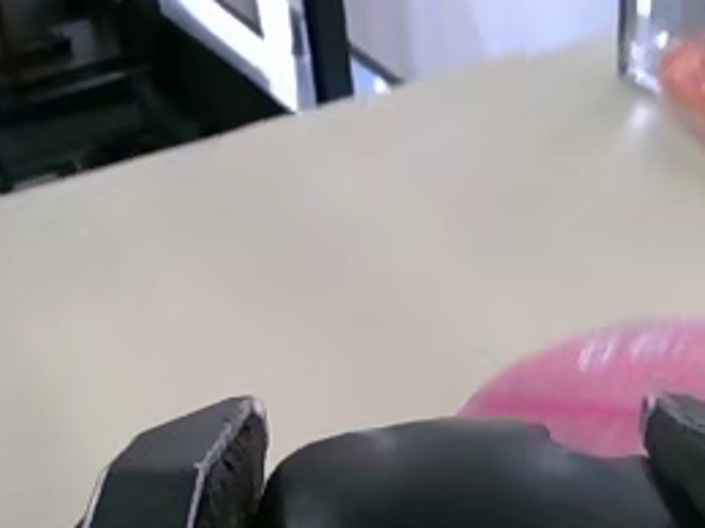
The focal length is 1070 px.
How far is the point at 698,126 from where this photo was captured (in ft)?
2.501

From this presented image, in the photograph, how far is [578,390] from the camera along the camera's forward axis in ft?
1.039

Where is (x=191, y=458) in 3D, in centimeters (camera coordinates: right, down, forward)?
(-1.2, 1.5, 8.0)

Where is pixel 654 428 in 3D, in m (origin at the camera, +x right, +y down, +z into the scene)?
(0.027, 0.015, 0.093)

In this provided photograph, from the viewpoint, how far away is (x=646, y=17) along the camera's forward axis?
85.3cm

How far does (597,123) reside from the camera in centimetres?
84.3

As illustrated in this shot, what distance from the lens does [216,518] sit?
7.7cm

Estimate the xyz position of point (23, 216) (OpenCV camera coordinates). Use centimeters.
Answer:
(-25.1, -3.6, 81.5)

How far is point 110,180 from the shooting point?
0.856 meters

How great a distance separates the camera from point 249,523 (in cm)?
8.5

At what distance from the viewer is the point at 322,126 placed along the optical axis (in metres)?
0.898

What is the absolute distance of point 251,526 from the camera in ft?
0.276
